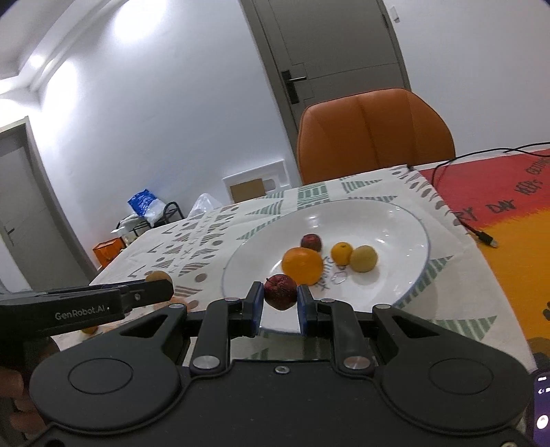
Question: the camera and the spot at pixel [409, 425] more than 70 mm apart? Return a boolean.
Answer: false

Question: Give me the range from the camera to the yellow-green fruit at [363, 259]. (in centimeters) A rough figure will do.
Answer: 24 cm

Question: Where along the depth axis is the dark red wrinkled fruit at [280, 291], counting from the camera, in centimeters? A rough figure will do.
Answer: 13 cm

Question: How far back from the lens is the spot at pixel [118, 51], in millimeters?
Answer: 1400 mm

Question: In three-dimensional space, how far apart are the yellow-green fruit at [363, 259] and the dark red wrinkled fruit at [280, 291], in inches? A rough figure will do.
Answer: 5 in

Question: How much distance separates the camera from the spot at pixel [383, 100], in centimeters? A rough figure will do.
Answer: 69 cm

